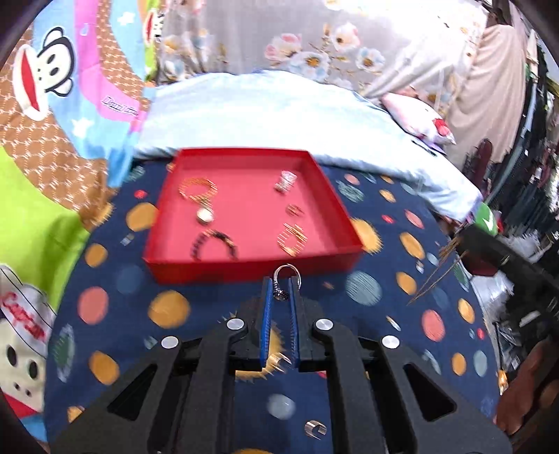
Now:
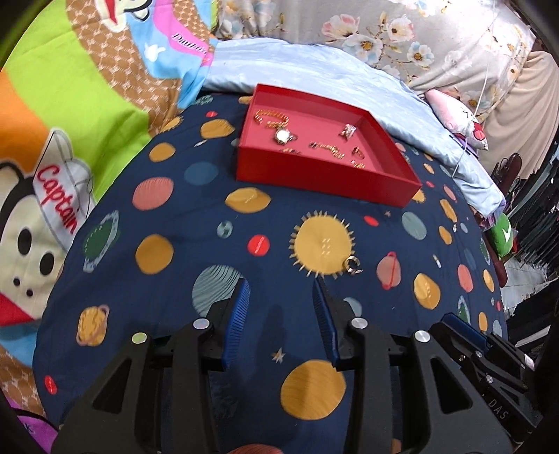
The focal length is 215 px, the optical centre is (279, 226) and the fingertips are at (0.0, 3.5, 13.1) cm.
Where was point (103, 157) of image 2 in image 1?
[49, 269]
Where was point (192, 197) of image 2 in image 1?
[122, 310]
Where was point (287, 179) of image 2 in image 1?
[203, 279]
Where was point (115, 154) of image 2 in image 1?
[59, 260]
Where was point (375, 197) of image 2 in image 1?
[308, 272]
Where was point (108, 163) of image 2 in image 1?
[56, 272]
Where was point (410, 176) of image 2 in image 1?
[352, 237]
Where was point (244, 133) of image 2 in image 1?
[157, 234]
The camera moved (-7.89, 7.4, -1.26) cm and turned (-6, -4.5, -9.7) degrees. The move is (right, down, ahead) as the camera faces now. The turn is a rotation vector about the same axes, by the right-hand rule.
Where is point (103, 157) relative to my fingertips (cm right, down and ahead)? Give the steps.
Same point in image 1: (49, 269)
Lens distortion: too large to triangulate
Depth by eye ≈ 18.4 cm
Right of the camera ≈ -21.3 cm
Down from the camera ≈ -8.3 cm
Offset = (right, down, depth) - fingertips = (-21.3, -8.3, 18.4) - (0.0, 3.5, 13.1) = (-21.3, -11.8, 5.3) cm
Between the fingers? no
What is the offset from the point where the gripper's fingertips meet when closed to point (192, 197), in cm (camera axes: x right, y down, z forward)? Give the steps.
Same point in image 1: (122, 310)
Lens distortion: too large to triangulate
Depth by eye ≈ 21.4 cm
Right of the camera ≈ -9.3 cm
Down from the camera ≈ -3.1 cm
Offset = (right, down, depth) - fingertips = (-9.3, -3.1, 21.4) - (0.0, 3.5, 13.1) = (-9.3, -6.6, 8.3) cm
Between the fingers? no
